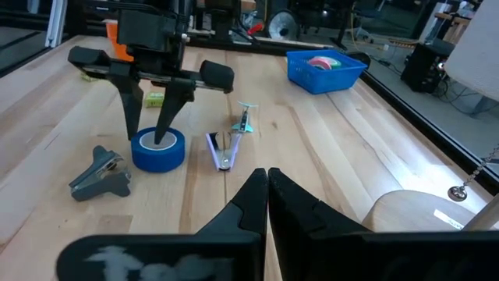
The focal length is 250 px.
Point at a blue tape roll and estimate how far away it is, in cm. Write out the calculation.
Position in the image: (154, 161)
Opposite edges: (132, 149), (184, 149)
Size in the image = 184 − 132 = 52 px
Physical size ≈ 5.5 cm
Depth = focal length × physical size / size in the image = 250 × 5.5 / 52 = 26.4 cm
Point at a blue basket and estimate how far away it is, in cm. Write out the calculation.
Position in the image: (320, 81)
Opposite edges: (287, 73), (362, 70)
Size in the image = √((362 − 287)² + (73 − 70)²) = 75 px
Physical size ≈ 15.9 cm
Depth = focal length × physical size / size in the image = 250 × 15.9 / 75 = 53.0 cm
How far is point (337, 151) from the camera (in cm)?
36.9
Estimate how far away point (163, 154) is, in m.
0.28
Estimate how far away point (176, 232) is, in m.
0.23
